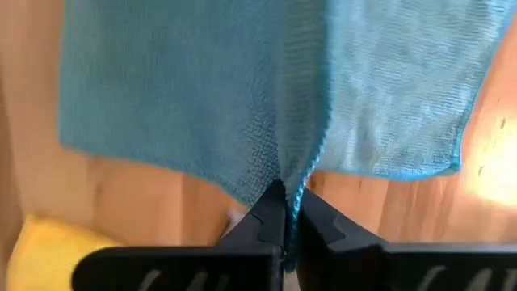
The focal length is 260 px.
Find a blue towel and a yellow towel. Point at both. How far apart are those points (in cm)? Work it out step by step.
Blue towel: pixel (211, 86), depth ≈ 13.2 cm
Yellow towel: pixel (54, 243), depth ≈ 14.7 cm
Offset in the image plane ≈ 12.6 cm
Depth offset = 14.7 - 13.2 = 1.5 cm
Straight-line distance = √(offset in the image plane² + depth offset²) = √(12.6² + 1.5²) = 12.7 cm
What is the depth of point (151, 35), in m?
0.130
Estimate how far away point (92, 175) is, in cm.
14.4
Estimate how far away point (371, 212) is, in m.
0.173
